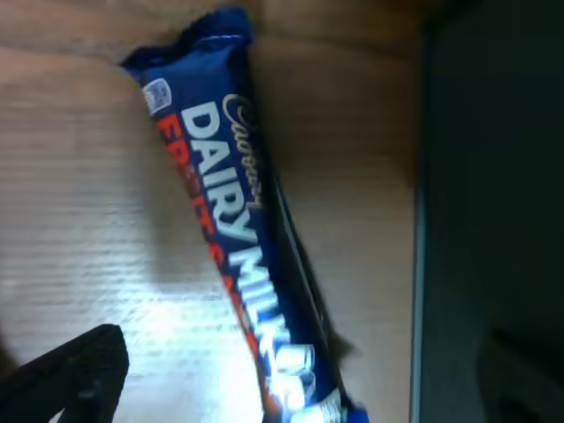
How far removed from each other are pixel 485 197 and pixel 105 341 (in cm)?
10.0

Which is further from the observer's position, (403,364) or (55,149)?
(403,364)

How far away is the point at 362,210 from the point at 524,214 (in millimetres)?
59

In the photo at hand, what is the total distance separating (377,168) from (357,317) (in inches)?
2.23

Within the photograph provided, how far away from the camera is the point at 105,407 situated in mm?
88

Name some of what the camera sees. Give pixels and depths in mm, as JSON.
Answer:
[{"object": "blue Dairy Milk bar", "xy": [242, 246], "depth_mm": 109}]

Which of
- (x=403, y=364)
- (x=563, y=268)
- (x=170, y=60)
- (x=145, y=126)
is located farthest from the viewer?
(x=403, y=364)

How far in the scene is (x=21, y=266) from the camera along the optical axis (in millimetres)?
131

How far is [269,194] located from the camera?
0.375ft

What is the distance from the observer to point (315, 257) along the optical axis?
13.8 centimetres

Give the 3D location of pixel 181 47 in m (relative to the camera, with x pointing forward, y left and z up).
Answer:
(0.106, 0.028, 0.045)

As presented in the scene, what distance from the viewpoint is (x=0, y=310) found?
134 mm

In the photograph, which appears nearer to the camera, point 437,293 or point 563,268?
point 563,268

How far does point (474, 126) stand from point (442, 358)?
3.06 inches

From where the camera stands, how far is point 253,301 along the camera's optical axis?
4.36 inches

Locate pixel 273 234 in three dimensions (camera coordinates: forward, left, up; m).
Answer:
(0.113, 0.002, -0.007)

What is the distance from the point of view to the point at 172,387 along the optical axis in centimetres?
14.4

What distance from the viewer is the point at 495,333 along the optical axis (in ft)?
0.307
